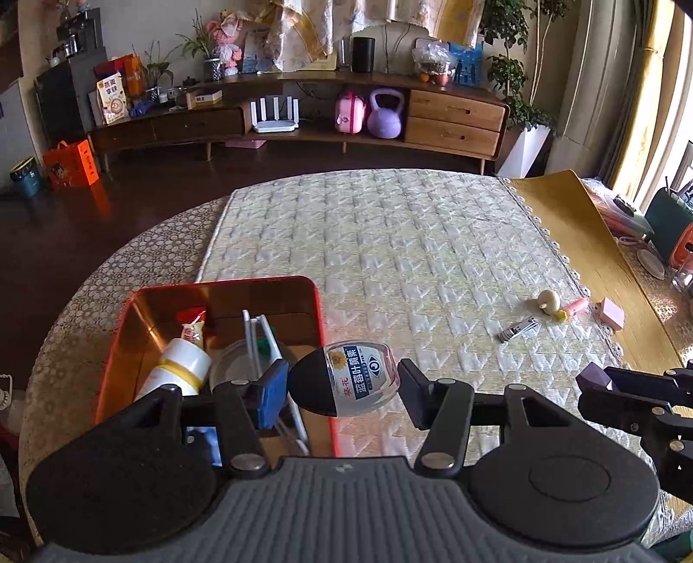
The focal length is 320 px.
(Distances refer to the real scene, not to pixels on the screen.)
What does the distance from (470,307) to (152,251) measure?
1.401 ft

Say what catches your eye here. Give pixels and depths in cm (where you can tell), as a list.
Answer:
- small clear bottle [362, 376]
- red box [217, 283]: 27.6 cm
- white bottle [179, 367]: 22.9 cm

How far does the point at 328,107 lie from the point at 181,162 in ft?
3.047

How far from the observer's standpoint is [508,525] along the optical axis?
0.130 feet

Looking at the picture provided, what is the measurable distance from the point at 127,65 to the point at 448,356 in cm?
233.7

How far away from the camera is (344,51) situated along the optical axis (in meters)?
1.408

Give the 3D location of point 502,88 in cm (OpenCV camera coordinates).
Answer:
(88.4, -111.0, 139.2)

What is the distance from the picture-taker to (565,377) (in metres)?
0.282

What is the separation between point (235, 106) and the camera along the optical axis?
140.9cm

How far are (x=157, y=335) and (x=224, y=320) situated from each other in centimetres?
7.8

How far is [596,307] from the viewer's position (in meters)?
0.354

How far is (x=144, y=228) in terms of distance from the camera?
1241mm

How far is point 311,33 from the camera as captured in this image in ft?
4.211

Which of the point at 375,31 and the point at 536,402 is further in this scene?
the point at 375,31

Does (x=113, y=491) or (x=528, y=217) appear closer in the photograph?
(x=113, y=491)

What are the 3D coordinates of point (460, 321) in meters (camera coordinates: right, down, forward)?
(0.126, 0.035, 0.334)

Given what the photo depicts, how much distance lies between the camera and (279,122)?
159.2 centimetres

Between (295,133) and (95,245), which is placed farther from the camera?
(295,133)
